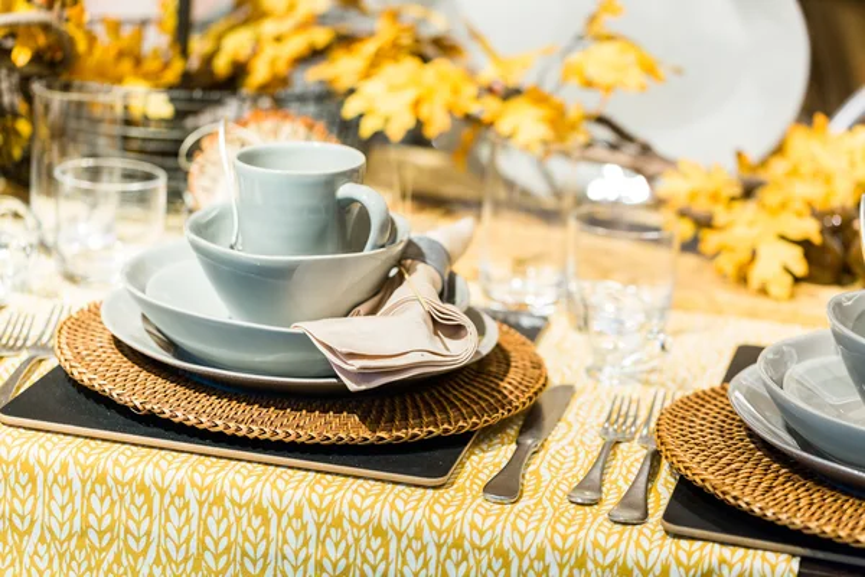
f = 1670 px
Estimate the camera's range to the point at column 725, row 267.
A) 284.3 centimetres
B) 503.3 centimetres
C) 90.7 centimetres
D) 160.6 centimetres
D
Report the point-to-point distance between the folded napkin @ column 402, row 320 and the stacked plate @ column 222, row 341.
A) 7.9 centimetres
B) 11.8 centimetres
B
How much distance separates the camera from the gray bowl @ column 287, row 273?
A) 109.5 centimetres
B) 55.5 centimetres
C) 28.1 centimetres
A
Could you check if the gray ceramic plate @ column 178, row 358 is closer to the camera than 49 centimetres?
A) Yes
B) No
B
